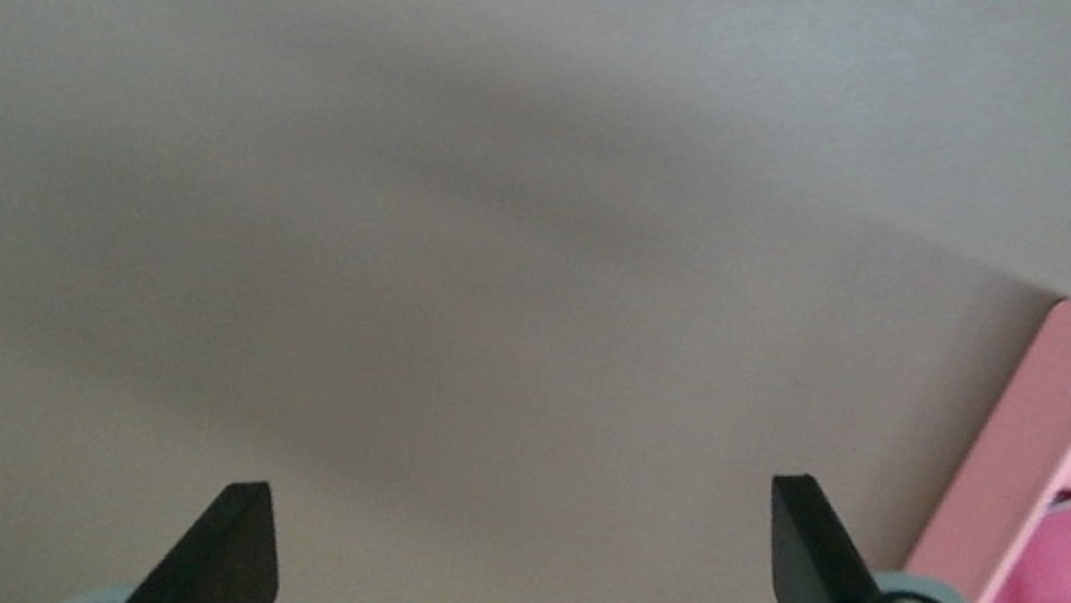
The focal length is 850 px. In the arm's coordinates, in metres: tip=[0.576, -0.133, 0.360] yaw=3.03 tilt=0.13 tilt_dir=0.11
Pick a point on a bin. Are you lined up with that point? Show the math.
Bin: at (1037, 444)
Where the gripper would land: (636, 192)
Error right in the picture ≈ 0.218 m
Error up in the picture ≈ -0.124 m
Picture right, in the arm's axes = (cos(yaw), sin(yaw)) = (cos(3.03), sin(3.03)) = (-0.994, 0.111)
Picture up, in the arm's axes = (-sin(yaw), cos(yaw)) = (-0.111, -0.994)
Move = error right * picture right + error up * picture up = 0.218 * (-0.994, 0.111) + (-0.124) * (-0.111, -0.994) = (-0.203, 0.147) m
Target = tip + move = (0.576, -0.133) + (-0.203, 0.147) = (0.373, 0.014) m
Distance to move = sqrt((-0.203)^2 + 0.147^2) = 0.251 m
Lined up (within 0.02 m)? 0.251 >= 0.02, so no
